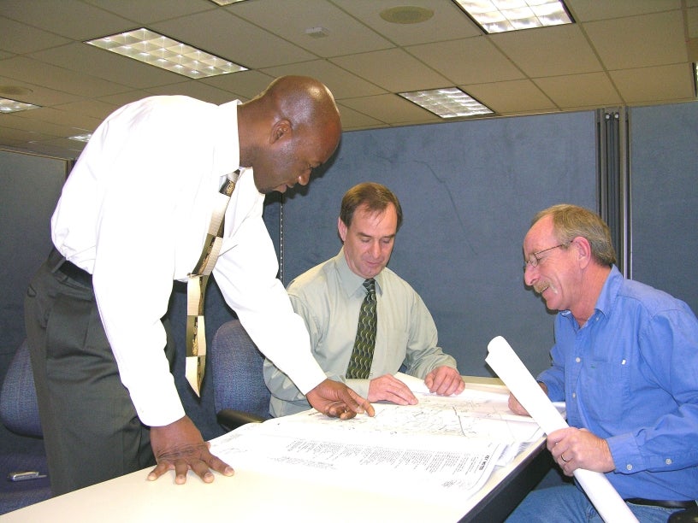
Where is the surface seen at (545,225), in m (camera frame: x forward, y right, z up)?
(1.62, 0.50, 0.09)

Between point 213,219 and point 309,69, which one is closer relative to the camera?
point 213,219

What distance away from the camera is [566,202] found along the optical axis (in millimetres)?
2092

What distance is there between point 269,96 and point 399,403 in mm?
843

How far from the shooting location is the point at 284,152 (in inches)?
54.5

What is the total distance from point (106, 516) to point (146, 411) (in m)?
0.25

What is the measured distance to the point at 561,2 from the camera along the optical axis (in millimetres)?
4359

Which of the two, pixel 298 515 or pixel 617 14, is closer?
pixel 298 515

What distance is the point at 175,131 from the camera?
1.26 m

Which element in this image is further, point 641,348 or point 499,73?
point 499,73

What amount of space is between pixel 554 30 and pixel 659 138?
10.7 feet

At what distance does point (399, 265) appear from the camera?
2312mm

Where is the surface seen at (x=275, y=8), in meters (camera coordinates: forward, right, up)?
(4.51, -0.52, 1.81)

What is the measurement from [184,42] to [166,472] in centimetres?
479

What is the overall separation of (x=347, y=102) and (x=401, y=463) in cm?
638

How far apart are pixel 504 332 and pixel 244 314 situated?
3.05 feet

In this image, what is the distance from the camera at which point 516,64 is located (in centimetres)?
574

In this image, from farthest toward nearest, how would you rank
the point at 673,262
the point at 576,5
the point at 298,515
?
the point at 576,5 > the point at 673,262 > the point at 298,515

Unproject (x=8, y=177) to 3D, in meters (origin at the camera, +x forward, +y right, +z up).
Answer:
(2.71, -1.46, 0.36)

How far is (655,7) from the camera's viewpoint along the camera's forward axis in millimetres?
4352

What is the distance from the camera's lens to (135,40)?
534 cm

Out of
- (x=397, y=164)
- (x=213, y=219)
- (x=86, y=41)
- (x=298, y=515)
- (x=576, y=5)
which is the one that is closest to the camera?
(x=298, y=515)

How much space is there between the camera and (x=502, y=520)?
103 centimetres
